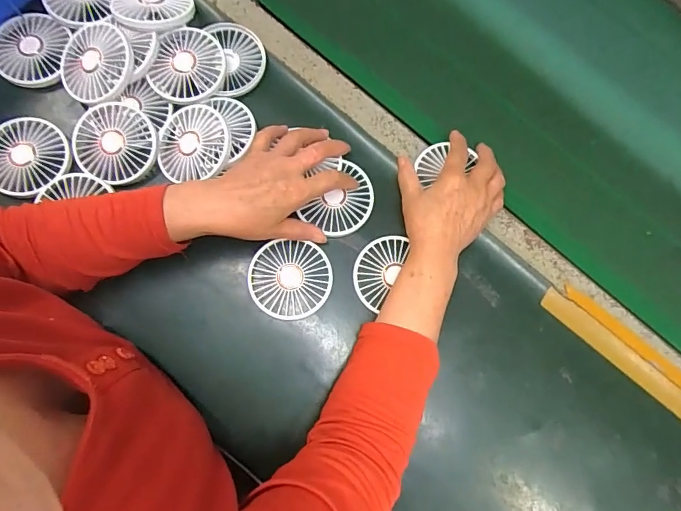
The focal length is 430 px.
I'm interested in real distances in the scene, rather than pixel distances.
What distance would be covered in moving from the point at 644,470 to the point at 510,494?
5.83 inches

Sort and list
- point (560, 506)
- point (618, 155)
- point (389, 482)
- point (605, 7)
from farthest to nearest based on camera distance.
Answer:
point (605, 7) → point (618, 155) → point (560, 506) → point (389, 482)

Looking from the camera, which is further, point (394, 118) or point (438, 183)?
point (394, 118)

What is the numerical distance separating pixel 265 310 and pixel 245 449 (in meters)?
0.138

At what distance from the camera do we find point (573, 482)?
44.9 cm

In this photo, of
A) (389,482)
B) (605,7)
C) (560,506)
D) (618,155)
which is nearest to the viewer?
(389,482)

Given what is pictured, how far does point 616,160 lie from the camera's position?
1.726 ft

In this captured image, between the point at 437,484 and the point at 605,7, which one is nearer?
the point at 437,484

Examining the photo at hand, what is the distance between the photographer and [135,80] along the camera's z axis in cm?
47.1

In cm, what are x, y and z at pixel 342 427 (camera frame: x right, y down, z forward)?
(0.2, 15.6, 38.7)

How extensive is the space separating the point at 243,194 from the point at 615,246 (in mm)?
436

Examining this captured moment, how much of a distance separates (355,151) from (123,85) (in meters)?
0.259

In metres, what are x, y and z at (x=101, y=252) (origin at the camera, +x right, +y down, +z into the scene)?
(-0.216, -0.003, 0.387)

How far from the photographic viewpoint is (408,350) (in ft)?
1.302

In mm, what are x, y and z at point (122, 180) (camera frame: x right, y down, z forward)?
(-233, -80, 456)

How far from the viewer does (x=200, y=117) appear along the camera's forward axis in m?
0.460

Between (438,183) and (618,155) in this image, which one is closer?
(438,183)

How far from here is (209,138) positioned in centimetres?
45.6

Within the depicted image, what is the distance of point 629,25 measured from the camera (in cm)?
57.8

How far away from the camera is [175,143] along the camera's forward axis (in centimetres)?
45.6

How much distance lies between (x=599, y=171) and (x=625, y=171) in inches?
1.44

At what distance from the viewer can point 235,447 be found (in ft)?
1.387

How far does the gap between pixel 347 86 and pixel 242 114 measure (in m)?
0.131
